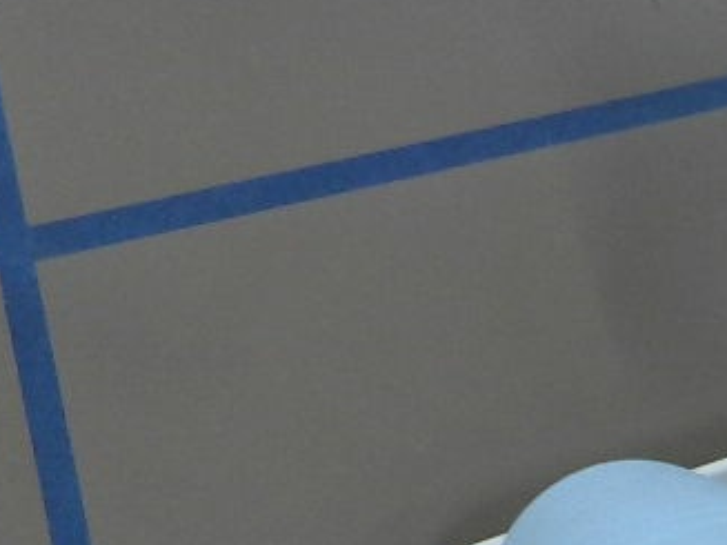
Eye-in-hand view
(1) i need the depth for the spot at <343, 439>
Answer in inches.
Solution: The spot at <343, 439> lies at roughly 11.8 in from the camera.
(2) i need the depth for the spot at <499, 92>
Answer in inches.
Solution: The spot at <499, 92> lies at roughly 12.3 in from the camera.
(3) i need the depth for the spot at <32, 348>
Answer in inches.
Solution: The spot at <32, 348> lies at roughly 11.6 in from the camera.
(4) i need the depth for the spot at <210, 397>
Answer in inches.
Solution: The spot at <210, 397> lies at roughly 11.8 in from the camera.
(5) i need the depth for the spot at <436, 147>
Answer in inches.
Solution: The spot at <436, 147> lies at roughly 12.2 in from the camera.
